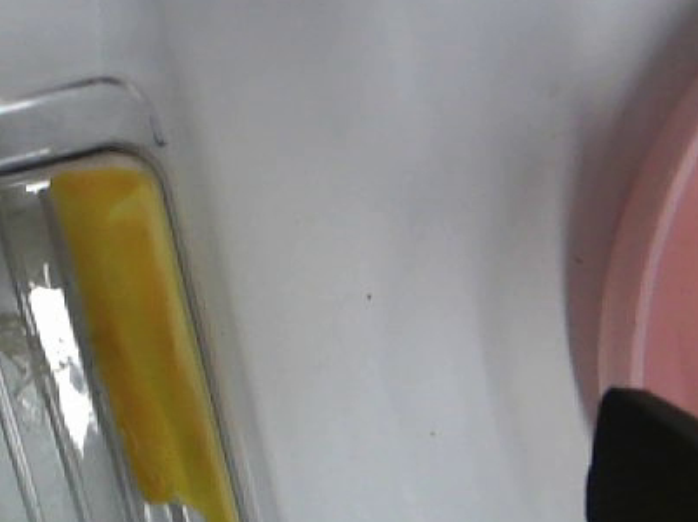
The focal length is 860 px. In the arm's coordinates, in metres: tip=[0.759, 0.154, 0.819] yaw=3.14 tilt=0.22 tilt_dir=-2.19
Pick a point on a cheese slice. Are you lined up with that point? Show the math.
Cheese slice: at (154, 374)
Where the gripper would land: (192, 294)
Error right in the picture: about -0.009 m
Error up in the picture: about -0.017 m
Picture right, in the arm's axes = (cos(yaw), sin(yaw)) = (cos(3.14), sin(3.14)) = (-1.000, 0.002)
Picture up, in the arm's axes = (-sin(yaw), cos(yaw)) = (-0.002, -1.000)
Move = error right * picture right + error up * picture up = -0.009 * (-1.000, 0.002) + (-0.017) * (-0.002, -1.000) = (0.009, 0.017) m
New position = tip + move = (0.759, 0.154) + (0.009, 0.017) = (0.768, 0.171) m
Distance to move = sqrt(0.009^2 + 0.017^2) = 0.019 m
Lined up (within 0.02 m)? 0.019 < 0.02, so yes
